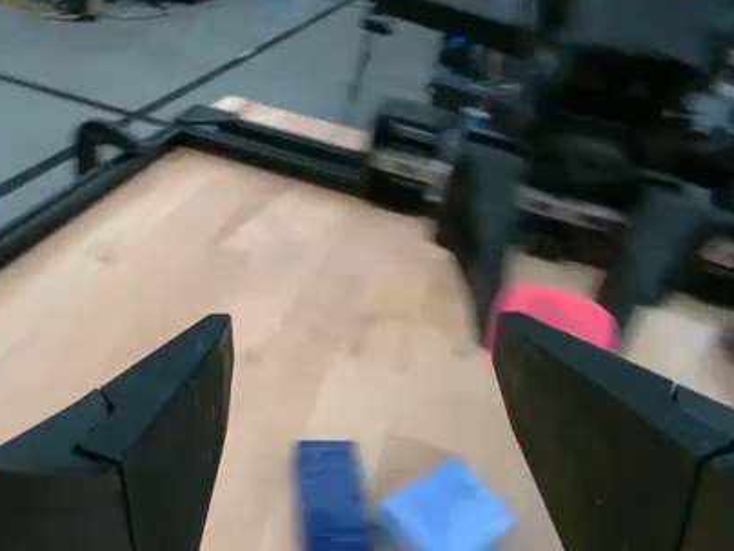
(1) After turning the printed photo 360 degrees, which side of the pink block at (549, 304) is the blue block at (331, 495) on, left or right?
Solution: Left
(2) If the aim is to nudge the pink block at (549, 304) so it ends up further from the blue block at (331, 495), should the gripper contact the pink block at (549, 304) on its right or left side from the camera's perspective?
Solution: Left
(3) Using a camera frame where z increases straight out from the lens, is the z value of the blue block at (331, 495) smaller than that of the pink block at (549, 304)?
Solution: No
